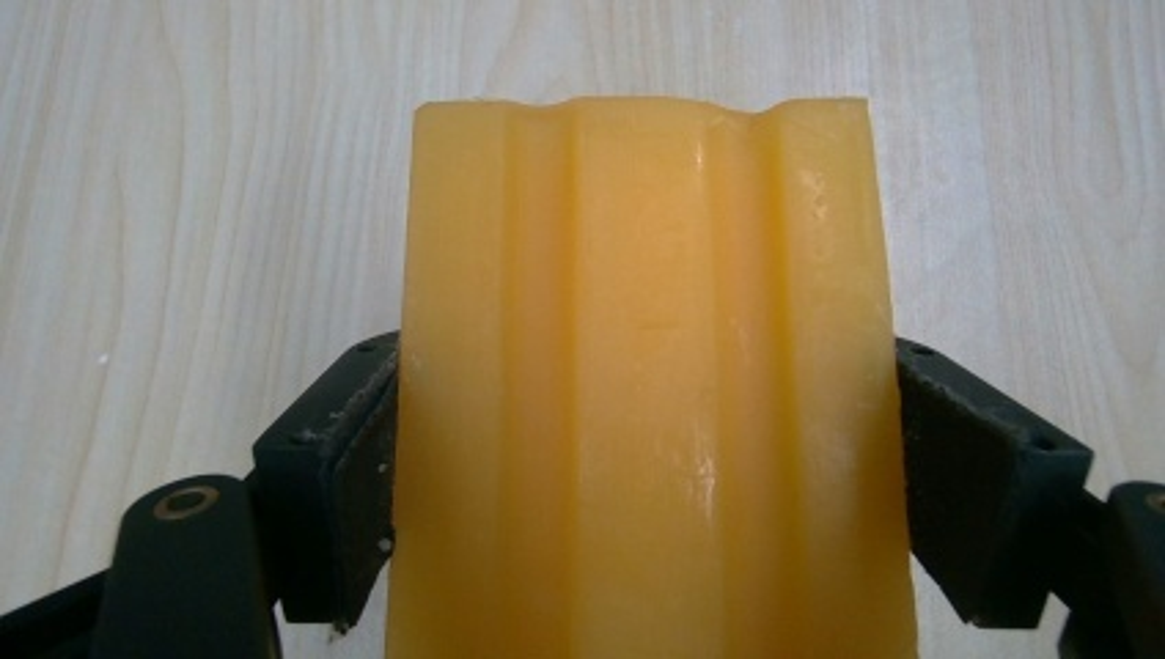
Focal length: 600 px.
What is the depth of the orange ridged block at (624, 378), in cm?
7.9
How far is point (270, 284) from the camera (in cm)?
18.2
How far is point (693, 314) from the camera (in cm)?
7.8
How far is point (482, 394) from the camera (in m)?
0.078
